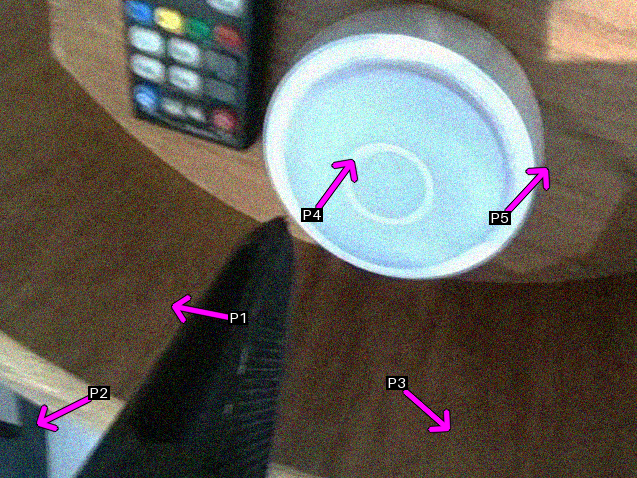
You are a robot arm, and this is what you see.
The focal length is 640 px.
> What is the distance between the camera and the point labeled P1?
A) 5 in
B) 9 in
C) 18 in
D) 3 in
B) 9 in
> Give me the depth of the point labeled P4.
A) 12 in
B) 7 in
B) 7 in
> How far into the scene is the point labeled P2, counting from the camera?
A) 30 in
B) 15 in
B) 15 in
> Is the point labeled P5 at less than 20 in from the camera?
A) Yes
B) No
A) Yes
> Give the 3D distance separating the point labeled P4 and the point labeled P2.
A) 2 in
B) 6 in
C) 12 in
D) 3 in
C) 12 in
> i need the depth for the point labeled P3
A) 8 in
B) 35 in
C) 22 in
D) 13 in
A) 8 in
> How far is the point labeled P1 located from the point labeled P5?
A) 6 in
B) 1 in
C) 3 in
A) 6 in
